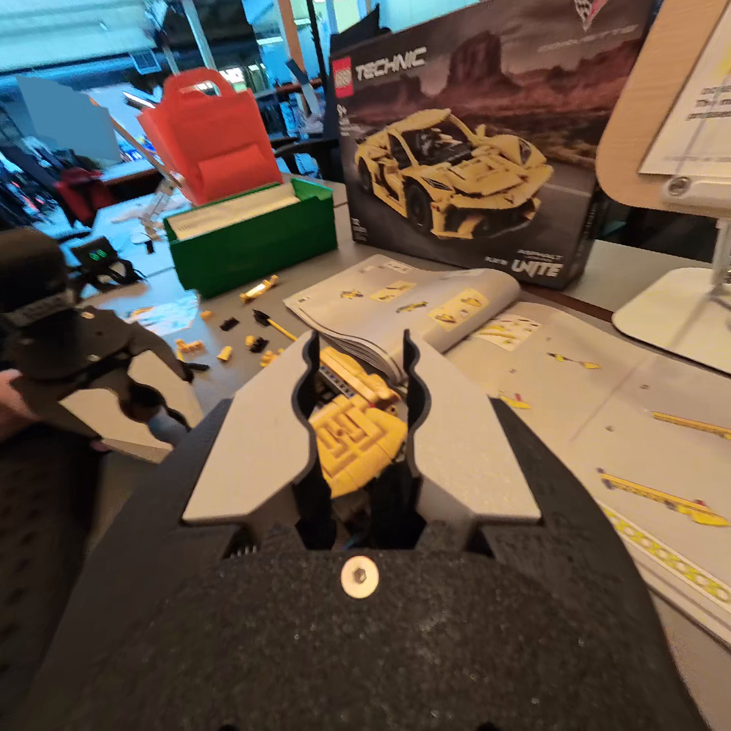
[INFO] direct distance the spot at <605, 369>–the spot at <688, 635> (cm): 18.5
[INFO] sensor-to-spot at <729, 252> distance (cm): 27.2
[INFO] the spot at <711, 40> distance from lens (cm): 20.3
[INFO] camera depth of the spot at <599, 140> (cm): 27.8
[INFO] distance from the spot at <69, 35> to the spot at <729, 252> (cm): 738.7
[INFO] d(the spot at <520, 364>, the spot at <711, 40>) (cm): 24.5
